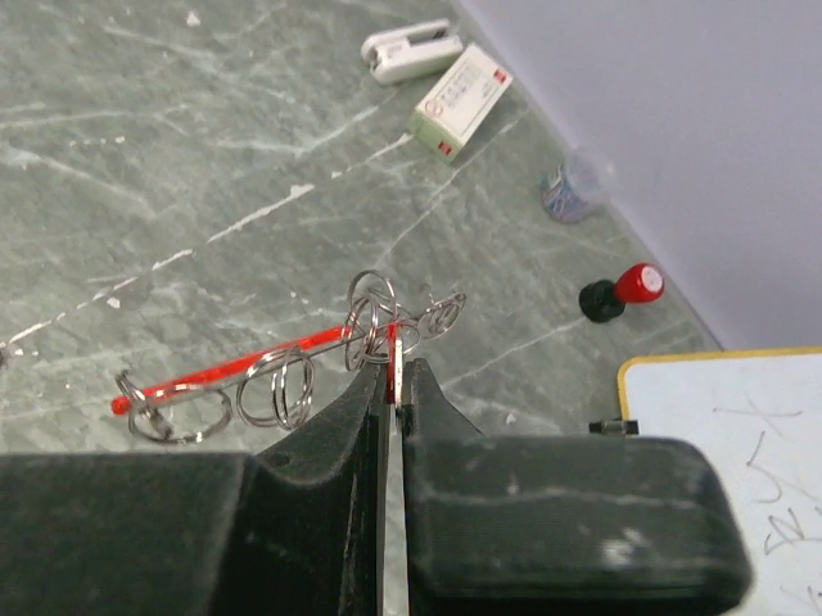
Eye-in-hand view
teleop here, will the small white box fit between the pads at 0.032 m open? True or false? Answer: false
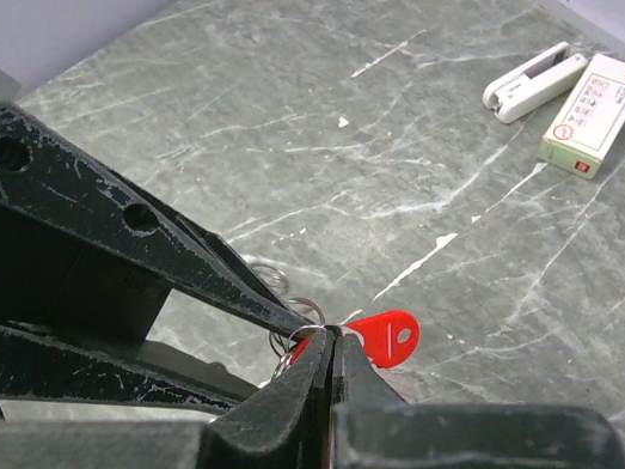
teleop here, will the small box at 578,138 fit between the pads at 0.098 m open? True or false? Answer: true
